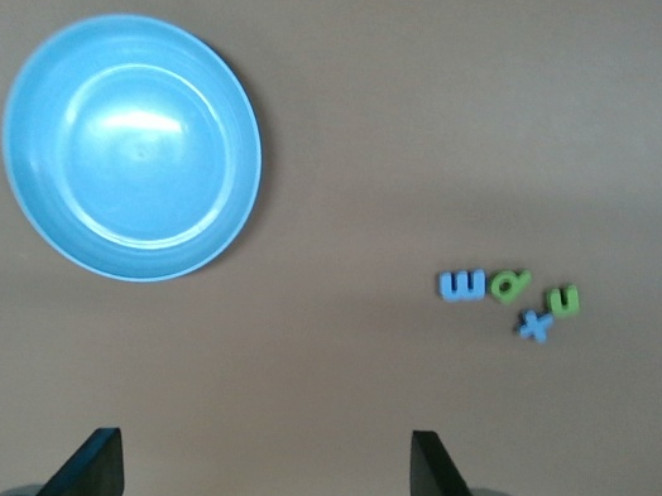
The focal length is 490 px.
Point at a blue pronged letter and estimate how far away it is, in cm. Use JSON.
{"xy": [463, 287], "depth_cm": 41.6}
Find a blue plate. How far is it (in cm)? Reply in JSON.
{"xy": [132, 135], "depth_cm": 39.0}
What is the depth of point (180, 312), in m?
0.431
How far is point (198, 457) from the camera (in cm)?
46.9
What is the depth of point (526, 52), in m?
0.373
